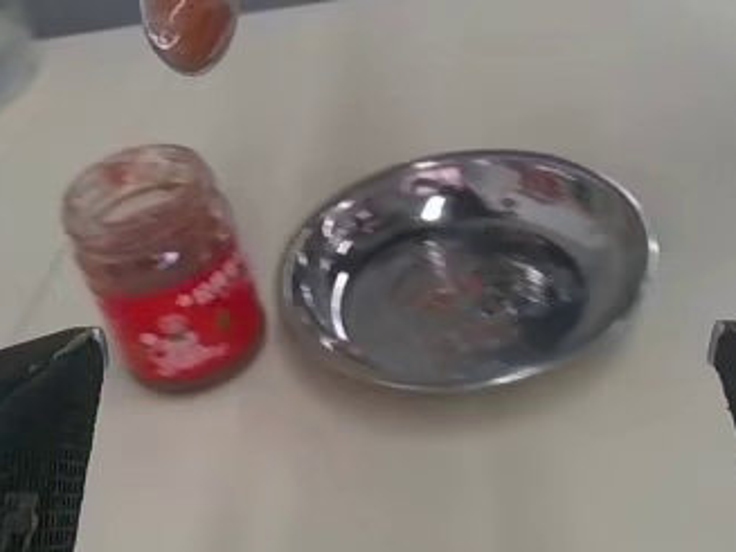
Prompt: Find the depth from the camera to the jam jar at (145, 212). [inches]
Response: 11.7 inches

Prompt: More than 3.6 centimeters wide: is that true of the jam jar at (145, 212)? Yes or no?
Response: Yes

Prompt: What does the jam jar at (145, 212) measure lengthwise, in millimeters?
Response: 91 millimeters

